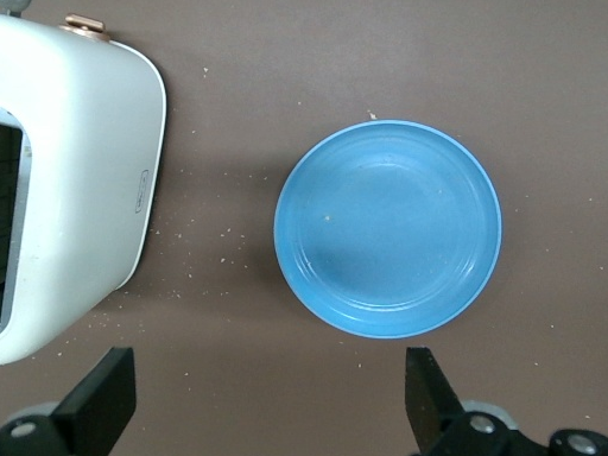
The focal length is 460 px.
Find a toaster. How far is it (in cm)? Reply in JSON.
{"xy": [50, 112], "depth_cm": 26.5}
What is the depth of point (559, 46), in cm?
39.7
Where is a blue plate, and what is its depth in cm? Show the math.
Pixel: (387, 230)
Endpoints: (274, 229), (500, 229)
Apparent size = 500 - 274 = 226 px
True size ≈ 19.8 cm
Distance = focal length · true size / apparent size = 460 · 19.8 / 226 = 40.3 cm
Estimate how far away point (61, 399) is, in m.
0.475
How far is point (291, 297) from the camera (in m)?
0.445
